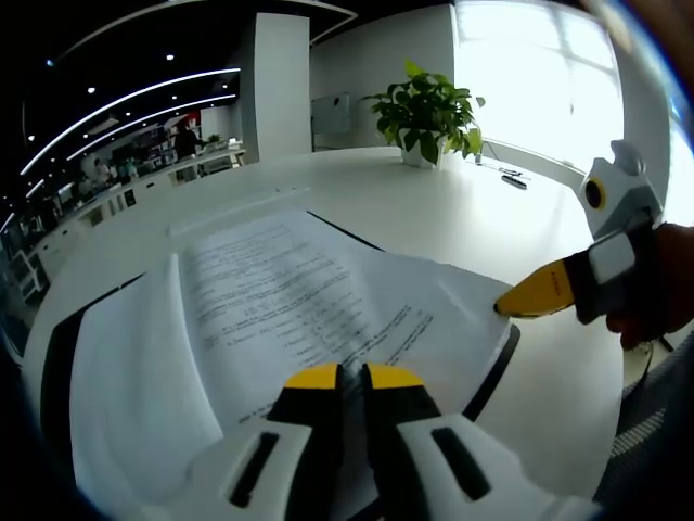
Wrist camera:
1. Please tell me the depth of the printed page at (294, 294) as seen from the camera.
I'd estimate 17.1 centimeters.
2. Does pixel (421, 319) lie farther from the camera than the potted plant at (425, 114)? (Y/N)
N
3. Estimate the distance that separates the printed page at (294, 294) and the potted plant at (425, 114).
Best guess: 63.9 centimeters.
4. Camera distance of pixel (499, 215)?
Its depth is about 34.5 centimeters.
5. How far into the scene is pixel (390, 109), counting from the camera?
Around 61.4 centimeters.
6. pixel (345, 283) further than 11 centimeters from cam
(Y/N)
Y
